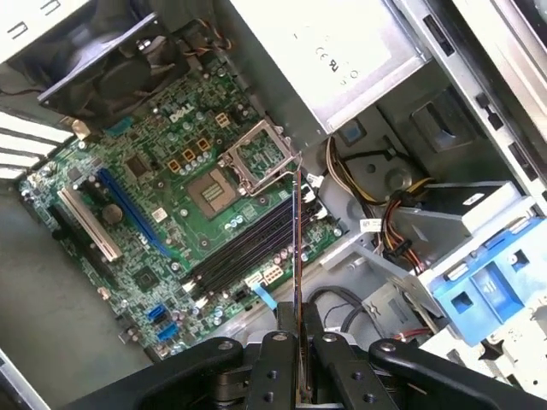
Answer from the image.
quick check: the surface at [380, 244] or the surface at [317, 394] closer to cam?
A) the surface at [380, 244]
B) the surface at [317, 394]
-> B) the surface at [317, 394]
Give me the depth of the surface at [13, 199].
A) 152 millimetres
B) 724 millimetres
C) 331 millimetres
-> C) 331 millimetres
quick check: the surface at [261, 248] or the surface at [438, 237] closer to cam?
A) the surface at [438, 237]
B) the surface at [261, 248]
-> A) the surface at [438, 237]
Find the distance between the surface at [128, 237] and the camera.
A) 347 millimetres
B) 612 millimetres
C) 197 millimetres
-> A) 347 millimetres
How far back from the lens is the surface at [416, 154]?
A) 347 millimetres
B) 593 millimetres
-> A) 347 millimetres
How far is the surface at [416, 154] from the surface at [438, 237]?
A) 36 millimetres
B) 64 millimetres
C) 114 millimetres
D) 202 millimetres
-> C) 114 millimetres
